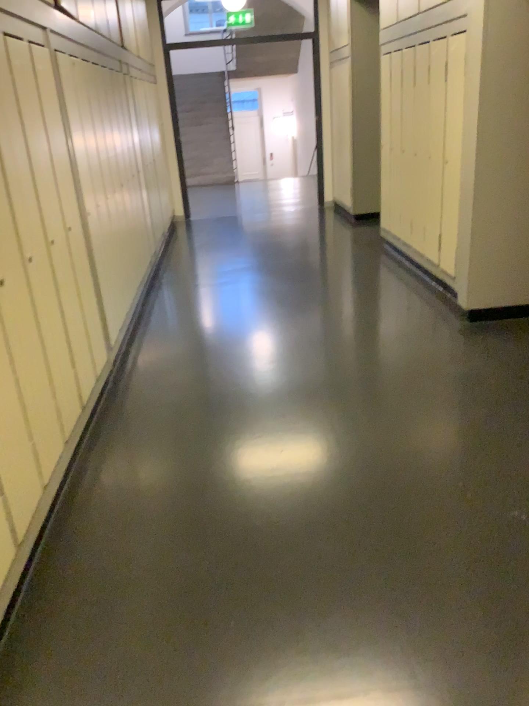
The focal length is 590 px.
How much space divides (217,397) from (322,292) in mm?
1875

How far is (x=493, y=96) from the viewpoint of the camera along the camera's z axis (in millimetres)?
3391

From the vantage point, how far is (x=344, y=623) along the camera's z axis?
176 cm

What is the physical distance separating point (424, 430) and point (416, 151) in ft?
9.41

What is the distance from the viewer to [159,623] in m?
1.81

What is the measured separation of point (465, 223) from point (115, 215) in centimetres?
231

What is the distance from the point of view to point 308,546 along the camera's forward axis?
208cm

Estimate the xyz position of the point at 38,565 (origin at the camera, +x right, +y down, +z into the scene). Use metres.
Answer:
(-0.80, 0.78, 2.09)

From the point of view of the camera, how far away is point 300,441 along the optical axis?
2729 millimetres

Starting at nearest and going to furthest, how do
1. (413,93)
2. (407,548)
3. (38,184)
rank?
1. (407,548)
2. (38,184)
3. (413,93)

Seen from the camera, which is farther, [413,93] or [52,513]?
[413,93]

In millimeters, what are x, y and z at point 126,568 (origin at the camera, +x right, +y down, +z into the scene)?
(-475, 775, 2043)

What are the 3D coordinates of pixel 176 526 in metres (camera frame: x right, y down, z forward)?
(-0.33, 0.69, 2.23)

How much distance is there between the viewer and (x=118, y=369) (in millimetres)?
3607

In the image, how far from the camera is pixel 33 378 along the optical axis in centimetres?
214

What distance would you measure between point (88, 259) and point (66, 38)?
115cm

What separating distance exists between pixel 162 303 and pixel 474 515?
322 centimetres

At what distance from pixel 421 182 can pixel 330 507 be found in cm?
325

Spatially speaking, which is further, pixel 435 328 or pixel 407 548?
pixel 435 328

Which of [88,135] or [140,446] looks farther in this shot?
[88,135]

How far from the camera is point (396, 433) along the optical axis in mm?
2727

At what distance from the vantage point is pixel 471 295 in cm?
381

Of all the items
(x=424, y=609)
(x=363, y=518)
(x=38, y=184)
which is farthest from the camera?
(x=38, y=184)
